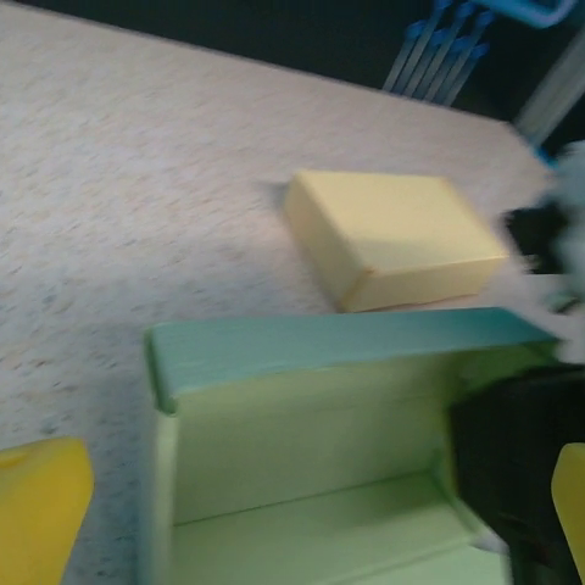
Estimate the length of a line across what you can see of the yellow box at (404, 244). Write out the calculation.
Physical span ≈ 16.6 cm
Edges: (299, 239), (505, 250)
Apparent span = √((505 - 299)² + (250 - 239)²) = 206 px
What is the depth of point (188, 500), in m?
0.18
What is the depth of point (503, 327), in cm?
18.7
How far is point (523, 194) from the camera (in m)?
0.59
